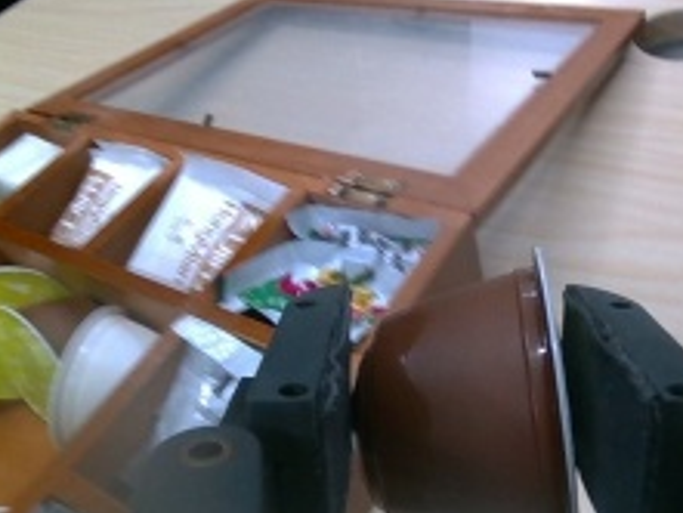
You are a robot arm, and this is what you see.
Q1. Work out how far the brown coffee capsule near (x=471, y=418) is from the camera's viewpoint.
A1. Approximately 8.8 cm

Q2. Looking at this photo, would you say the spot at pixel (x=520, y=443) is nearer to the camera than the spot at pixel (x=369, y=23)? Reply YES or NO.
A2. YES

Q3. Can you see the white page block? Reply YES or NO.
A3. NO

